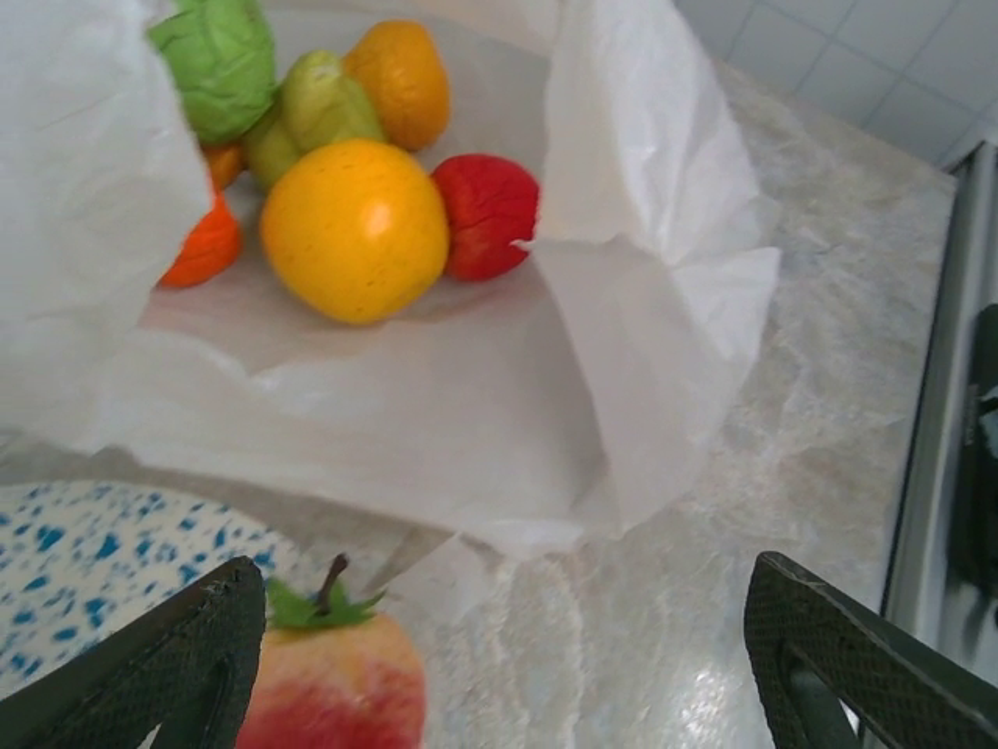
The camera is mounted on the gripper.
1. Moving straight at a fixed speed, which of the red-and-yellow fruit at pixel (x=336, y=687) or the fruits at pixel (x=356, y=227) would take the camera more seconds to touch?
the fruits
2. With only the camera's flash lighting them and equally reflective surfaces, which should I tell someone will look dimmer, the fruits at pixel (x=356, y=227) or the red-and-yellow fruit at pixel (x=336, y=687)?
the fruits
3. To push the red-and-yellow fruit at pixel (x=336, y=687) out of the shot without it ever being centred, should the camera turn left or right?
right
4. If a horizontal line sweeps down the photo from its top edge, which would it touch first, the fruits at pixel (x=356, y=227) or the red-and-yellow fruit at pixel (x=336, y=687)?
the fruits
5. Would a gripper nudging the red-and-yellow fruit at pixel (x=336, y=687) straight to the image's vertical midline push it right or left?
right
